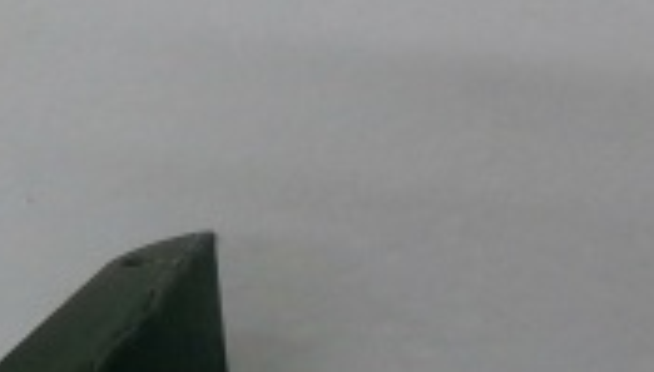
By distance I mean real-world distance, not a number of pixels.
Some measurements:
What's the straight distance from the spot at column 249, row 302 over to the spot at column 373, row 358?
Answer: 0.8 inches
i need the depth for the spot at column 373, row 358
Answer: 4.2 inches
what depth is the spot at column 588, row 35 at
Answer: 5.2 inches
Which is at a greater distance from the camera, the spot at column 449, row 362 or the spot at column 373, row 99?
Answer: the spot at column 373, row 99
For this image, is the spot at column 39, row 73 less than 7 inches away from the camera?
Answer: yes
